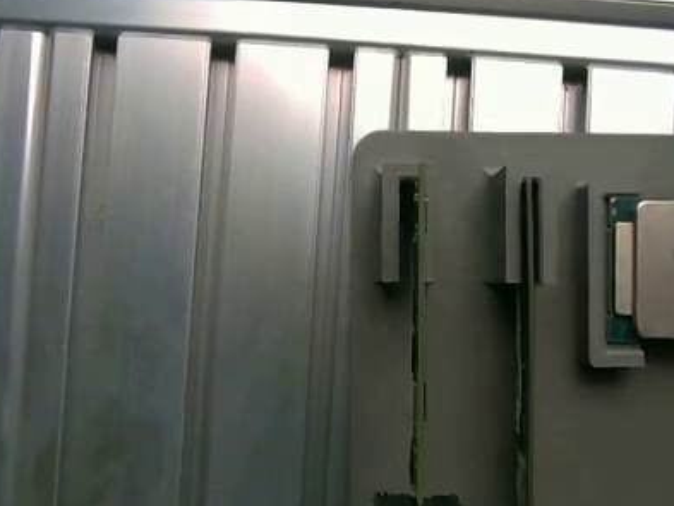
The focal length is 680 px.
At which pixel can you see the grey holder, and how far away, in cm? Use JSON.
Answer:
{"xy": [661, 489], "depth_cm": 21.0}

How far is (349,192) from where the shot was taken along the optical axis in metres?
0.227

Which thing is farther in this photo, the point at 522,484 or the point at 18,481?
the point at 18,481

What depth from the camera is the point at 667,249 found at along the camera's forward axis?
20.0 cm

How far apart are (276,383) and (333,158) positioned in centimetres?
7.7

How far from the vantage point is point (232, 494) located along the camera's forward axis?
0.222 m

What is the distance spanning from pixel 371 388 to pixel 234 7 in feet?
0.443

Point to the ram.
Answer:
(419, 337)

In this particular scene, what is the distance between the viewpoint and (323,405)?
22.3 centimetres

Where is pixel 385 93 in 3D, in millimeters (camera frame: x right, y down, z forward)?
(16, -54, 228)

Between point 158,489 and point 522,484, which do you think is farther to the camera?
point 158,489

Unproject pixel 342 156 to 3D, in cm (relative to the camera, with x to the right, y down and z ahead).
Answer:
(0.2, -3.2, 22.8)

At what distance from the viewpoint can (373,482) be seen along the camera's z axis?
21.6 cm

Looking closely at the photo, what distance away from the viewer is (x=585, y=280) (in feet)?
0.681

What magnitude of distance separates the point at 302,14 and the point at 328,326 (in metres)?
0.106

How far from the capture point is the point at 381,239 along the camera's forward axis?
0.712ft

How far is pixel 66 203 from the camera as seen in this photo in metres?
0.231
